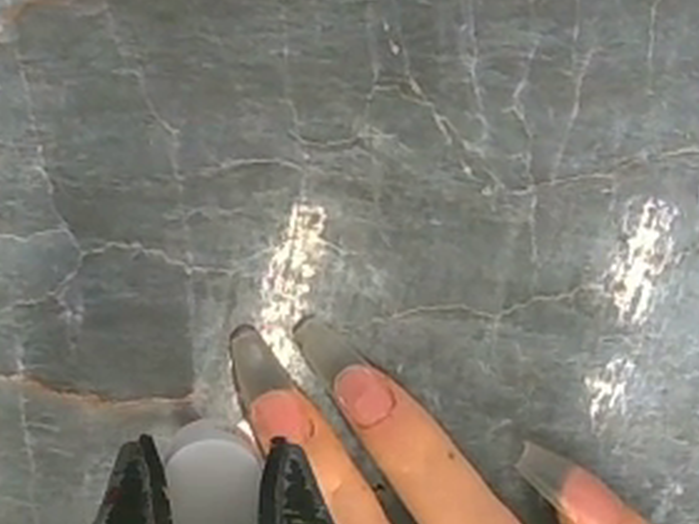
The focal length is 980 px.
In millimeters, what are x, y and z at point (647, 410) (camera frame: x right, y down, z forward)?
(63, 32, 214)

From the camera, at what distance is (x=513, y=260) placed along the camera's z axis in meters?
0.20

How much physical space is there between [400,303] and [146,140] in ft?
0.19

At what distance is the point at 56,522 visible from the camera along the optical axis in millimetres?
177

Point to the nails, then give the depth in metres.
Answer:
(365, 395), 0.184 metres

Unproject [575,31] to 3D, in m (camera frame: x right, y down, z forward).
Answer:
(0.041, -0.043, 0.193)

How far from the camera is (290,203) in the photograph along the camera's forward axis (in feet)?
0.59

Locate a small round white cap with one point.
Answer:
(215, 490)

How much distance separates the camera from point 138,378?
0.18 m

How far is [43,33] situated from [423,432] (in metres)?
0.10

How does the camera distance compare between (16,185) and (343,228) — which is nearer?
(16,185)

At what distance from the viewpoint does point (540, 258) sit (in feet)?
0.65

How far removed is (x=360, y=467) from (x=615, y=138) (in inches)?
3.21

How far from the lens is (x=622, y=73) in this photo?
0.20m

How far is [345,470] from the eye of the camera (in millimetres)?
182

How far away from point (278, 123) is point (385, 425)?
2.32 inches

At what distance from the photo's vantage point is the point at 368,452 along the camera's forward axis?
0.19 m
